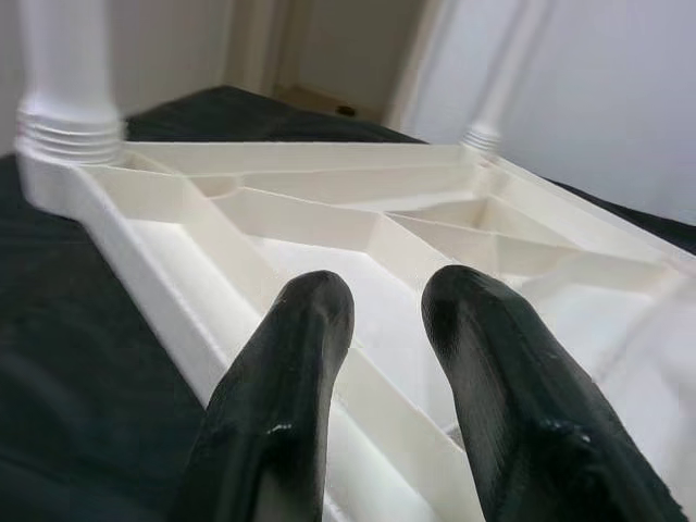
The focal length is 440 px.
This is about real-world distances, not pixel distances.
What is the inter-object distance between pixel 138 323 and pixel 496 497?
0.18 metres

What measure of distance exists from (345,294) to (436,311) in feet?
0.06

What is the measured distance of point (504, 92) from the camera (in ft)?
1.96

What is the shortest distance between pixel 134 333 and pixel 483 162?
40.6 centimetres

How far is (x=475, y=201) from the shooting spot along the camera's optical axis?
0.45 metres

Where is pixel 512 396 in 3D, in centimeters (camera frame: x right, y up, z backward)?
(2.2, -1.9, -6.1)

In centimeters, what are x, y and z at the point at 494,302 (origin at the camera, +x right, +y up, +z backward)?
(2.5, -0.7, -7.6)

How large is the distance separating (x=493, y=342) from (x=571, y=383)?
0.01 meters

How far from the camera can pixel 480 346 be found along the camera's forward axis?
2.84 inches

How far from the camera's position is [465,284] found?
8.5cm

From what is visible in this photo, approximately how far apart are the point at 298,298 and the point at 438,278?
0.03m

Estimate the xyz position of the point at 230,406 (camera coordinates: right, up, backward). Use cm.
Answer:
(-1.7, -2.0, -6.1)

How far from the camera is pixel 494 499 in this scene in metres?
0.07

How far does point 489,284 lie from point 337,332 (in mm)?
31

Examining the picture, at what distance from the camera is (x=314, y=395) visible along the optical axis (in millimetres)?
63

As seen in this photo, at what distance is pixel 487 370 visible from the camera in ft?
0.22

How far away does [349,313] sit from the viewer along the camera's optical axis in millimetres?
96

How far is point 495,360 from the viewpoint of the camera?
0.218 ft
